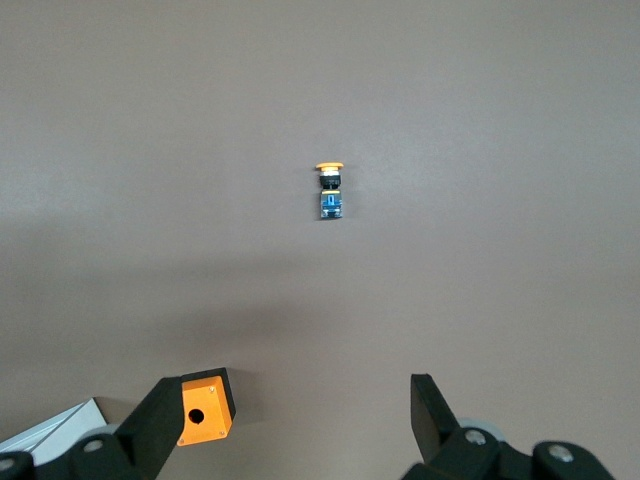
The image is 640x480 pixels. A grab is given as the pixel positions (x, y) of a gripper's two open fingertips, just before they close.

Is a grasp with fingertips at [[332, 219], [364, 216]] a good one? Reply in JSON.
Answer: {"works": false, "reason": "finger_hits_object"}

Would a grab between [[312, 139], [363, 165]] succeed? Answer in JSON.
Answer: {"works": false, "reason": "misses"}

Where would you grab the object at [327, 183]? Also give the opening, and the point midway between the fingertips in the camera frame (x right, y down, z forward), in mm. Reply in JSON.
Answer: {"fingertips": [[314, 191], [347, 191]], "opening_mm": 47, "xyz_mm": [12, -72, 560]}

